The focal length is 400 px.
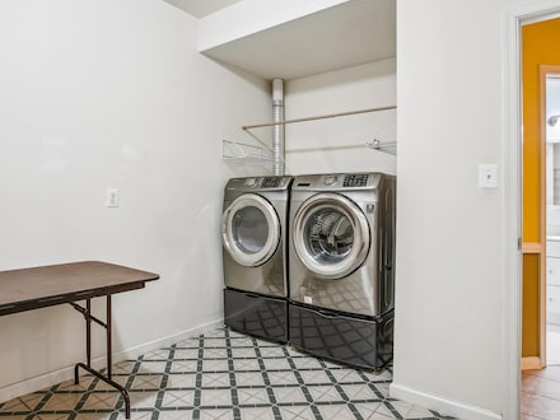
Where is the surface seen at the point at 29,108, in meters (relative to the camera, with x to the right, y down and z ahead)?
(-1.32, -0.53, 2.01)

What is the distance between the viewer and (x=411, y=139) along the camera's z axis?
211cm

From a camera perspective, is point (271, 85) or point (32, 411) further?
point (271, 85)

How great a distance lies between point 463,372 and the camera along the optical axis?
6.55 feet

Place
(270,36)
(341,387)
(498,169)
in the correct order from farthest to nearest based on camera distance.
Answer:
(270,36) → (341,387) → (498,169)

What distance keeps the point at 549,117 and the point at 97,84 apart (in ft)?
13.8

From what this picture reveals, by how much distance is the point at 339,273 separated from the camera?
247cm

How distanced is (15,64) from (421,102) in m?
2.09

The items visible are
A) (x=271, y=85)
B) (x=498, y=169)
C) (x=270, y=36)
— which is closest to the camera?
(x=498, y=169)

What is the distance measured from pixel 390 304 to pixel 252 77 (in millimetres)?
2233

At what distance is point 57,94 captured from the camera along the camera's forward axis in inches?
83.8

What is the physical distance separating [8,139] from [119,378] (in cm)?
144

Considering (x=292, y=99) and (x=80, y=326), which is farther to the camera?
(x=292, y=99)

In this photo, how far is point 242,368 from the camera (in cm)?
246

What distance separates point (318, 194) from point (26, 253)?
5.58 feet

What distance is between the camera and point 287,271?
277 centimetres

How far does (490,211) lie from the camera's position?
75.2 inches

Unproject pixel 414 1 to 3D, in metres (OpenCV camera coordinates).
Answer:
(0.70, -1.09, 2.11)

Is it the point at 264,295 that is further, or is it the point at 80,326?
the point at 264,295

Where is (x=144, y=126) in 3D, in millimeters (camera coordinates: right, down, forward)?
(-907, -558, 2596)

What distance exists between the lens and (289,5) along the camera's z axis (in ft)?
8.22

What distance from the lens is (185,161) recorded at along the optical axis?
2.89 meters

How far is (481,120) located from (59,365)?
8.37 ft
